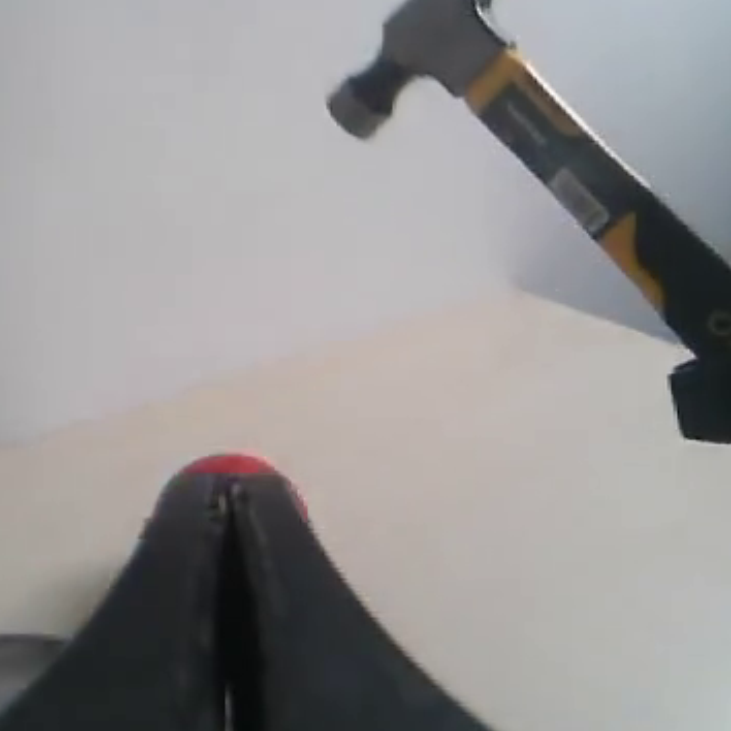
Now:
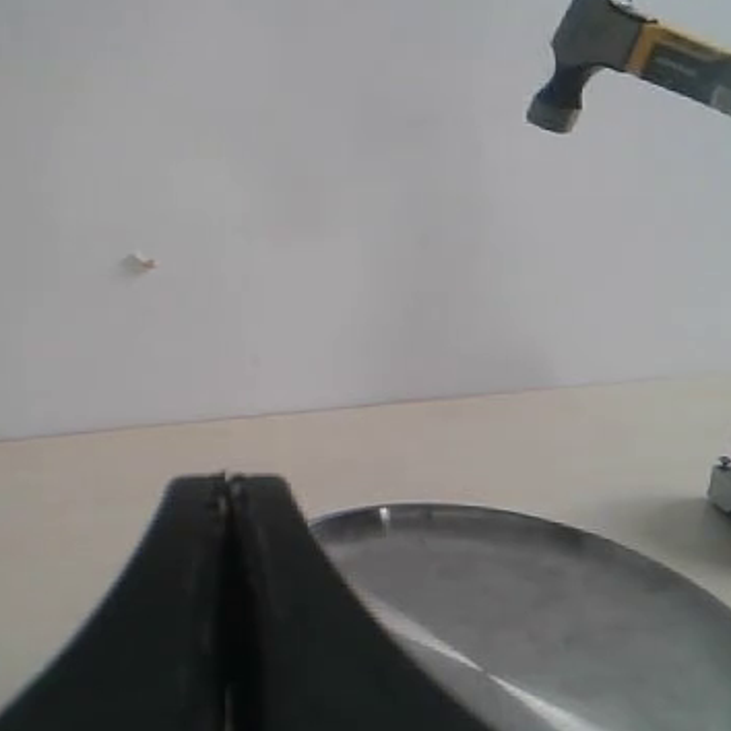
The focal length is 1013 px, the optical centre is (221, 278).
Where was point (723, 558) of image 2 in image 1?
hidden
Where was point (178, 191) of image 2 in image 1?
out of view
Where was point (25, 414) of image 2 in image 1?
out of view
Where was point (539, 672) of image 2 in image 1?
out of view
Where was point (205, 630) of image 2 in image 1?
on the gripper
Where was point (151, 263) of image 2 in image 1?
out of view
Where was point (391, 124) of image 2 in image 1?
out of view
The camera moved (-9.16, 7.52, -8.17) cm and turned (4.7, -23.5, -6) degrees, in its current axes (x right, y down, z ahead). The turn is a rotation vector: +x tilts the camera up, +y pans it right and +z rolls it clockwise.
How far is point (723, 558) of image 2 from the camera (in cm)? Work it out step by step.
Match in image 1: hidden, so can't triangulate
Depth: about 57.2 cm
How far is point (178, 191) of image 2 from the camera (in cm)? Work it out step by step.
Match in image 1: out of view, so can't triangulate
Depth: about 67.5 cm
